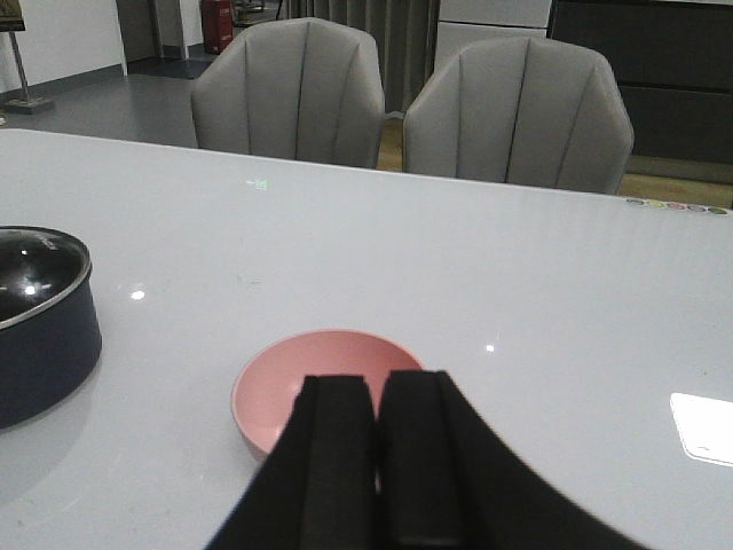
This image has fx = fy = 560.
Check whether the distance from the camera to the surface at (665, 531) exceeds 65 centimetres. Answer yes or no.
no

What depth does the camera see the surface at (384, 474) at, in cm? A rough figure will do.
9

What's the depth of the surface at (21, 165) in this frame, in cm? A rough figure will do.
90

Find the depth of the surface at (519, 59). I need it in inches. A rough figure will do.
48

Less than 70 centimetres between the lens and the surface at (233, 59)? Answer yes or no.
no

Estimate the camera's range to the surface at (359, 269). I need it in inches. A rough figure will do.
25

